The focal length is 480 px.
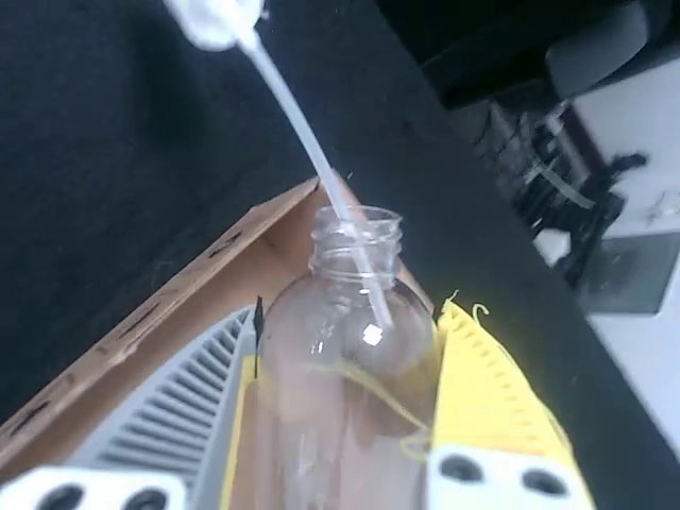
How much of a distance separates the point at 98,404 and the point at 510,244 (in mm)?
198

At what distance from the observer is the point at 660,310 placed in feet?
3.32

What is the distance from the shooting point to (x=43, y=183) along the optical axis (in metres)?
0.15

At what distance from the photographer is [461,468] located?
78 millimetres

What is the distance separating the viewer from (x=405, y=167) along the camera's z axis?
21.9cm

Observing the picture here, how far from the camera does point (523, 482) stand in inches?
2.98

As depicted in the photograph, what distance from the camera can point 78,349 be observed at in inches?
5.76

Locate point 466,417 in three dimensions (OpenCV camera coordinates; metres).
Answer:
(0.026, 0.031, 0.090)

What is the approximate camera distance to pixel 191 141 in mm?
171

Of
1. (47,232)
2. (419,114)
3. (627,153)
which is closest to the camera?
(47,232)

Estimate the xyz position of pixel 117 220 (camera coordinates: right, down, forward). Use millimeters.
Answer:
(-67, -9, 155)

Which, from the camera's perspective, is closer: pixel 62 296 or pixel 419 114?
pixel 62 296

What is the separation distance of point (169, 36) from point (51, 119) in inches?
2.01

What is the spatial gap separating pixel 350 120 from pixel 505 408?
0.14 m

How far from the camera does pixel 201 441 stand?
0.09 meters

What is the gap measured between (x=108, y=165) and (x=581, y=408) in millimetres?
254

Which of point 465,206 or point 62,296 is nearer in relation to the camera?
point 62,296

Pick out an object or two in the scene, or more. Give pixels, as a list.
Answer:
- bottle [340,384]
